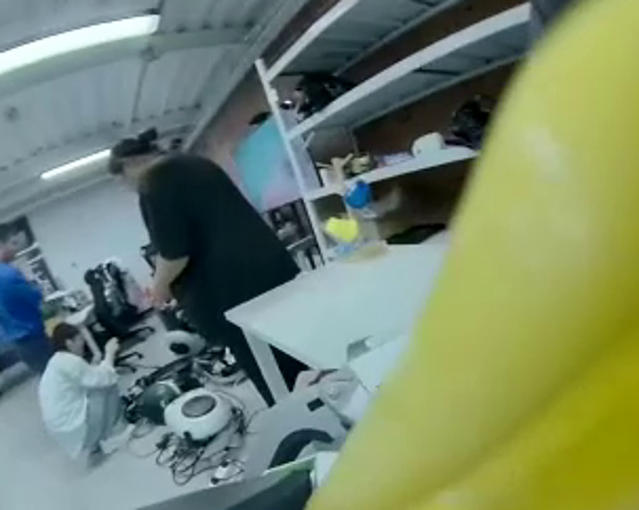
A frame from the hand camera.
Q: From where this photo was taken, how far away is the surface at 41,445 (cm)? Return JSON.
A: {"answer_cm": 178.6}
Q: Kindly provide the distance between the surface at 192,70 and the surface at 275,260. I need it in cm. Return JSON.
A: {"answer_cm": 346.4}
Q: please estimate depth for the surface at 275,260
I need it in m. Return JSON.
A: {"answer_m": 1.160}
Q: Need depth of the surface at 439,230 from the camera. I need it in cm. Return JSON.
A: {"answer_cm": 173.5}
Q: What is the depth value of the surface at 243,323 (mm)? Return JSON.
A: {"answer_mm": 801}
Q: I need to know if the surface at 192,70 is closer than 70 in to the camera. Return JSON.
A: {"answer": false}
